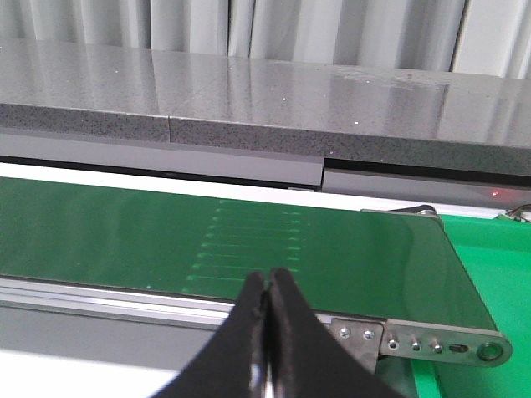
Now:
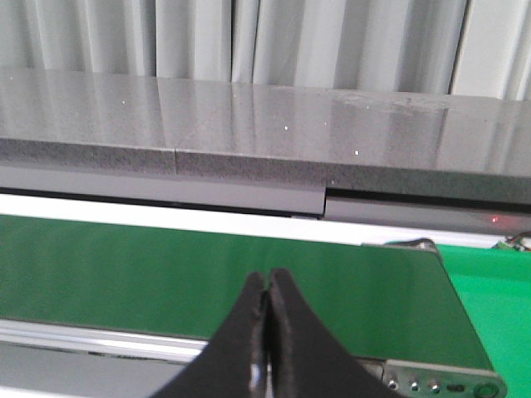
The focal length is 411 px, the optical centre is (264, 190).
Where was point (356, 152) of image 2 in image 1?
[356, 123]
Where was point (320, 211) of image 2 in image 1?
[318, 183]
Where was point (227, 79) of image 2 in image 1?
[223, 52]
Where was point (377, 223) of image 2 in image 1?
[376, 196]
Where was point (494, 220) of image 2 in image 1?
[495, 193]
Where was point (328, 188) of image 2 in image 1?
[326, 158]
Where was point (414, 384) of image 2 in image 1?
[415, 343]
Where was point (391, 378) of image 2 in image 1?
[392, 337]
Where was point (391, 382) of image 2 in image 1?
[392, 341]
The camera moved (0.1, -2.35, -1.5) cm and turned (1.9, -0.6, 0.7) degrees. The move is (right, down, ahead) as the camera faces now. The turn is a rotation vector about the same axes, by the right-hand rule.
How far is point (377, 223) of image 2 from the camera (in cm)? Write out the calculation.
Match in image 1: (376, 196)
Lens distortion: small
Without the rotation = (376, 196) rotated by (-1.9, 0.6, -0.7) degrees = (381, 208)
Parallax in y = 208 - 223 = -15 px
Pixels from centre = 208 - 190 = 18 px
Depth = (focal length × move down - pixels from centre × move ahead) / parallax = (411 × (-2.35) - 18 × (-1.5)) / (-15) = (-965.85 - (-27)) / (-15) = -938.85 / (-15) = 62.6 cm
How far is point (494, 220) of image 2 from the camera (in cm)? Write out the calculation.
Match in image 1: (495, 193)
Lens distortion: small
Without the rotation = (495, 193) rotated by (-1.9, 0.6, -0.7) degrees = (501, 204)
Parallax in y = 204 - 220 = -16 px
Pixels from centre = 204 - 190 = 14 px
Depth = (focal length × move down - pixels from centre × move ahead) / parallax = (411 × (-2.35) - 14 × (-1.5)) / (-16) = (-965.85 - (-21)) / (-16) = -944.85 / (-16) = 59.1 cm
